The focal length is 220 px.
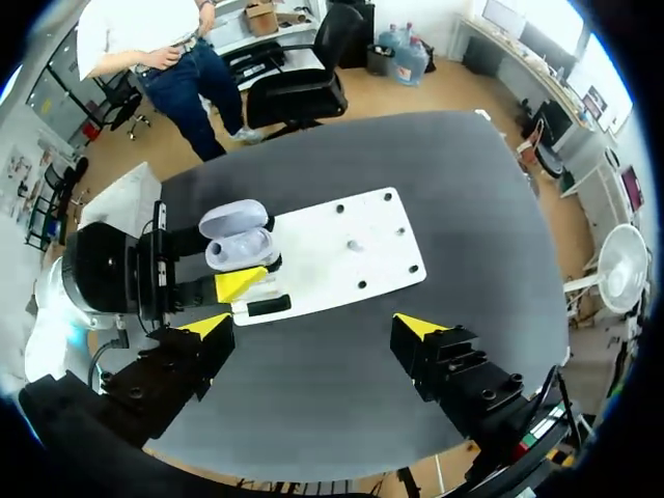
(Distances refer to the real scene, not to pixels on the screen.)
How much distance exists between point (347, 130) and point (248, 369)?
0.469 meters

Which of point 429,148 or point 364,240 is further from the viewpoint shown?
point 429,148

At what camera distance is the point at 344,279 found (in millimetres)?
309

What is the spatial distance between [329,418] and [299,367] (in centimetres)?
9.9

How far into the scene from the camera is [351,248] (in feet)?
1.051

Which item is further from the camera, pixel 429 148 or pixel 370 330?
pixel 429 148

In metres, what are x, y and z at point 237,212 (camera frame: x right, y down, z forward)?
(-0.052, -0.019, 0.131)

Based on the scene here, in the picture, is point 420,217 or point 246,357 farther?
point 420,217

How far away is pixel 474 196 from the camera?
332mm

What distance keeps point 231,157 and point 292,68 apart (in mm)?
1643

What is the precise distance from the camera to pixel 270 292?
314 mm

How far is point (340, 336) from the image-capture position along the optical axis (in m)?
0.292

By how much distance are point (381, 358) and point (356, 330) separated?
58 millimetres

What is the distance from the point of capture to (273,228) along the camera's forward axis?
1.125 feet

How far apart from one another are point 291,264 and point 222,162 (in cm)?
27.4

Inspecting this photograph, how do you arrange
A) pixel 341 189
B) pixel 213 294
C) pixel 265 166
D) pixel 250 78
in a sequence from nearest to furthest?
1. pixel 213 294
2. pixel 341 189
3. pixel 265 166
4. pixel 250 78

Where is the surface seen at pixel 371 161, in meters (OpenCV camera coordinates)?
(0.094, -0.146, 0.372)

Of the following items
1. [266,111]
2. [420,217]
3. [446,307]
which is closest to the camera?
[446,307]

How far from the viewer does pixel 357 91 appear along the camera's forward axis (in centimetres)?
148.5

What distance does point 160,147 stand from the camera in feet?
5.150

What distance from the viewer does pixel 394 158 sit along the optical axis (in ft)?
1.214

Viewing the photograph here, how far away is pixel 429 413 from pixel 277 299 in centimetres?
30.4

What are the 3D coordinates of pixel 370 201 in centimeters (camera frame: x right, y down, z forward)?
(8.1, -6.4, 34.1)
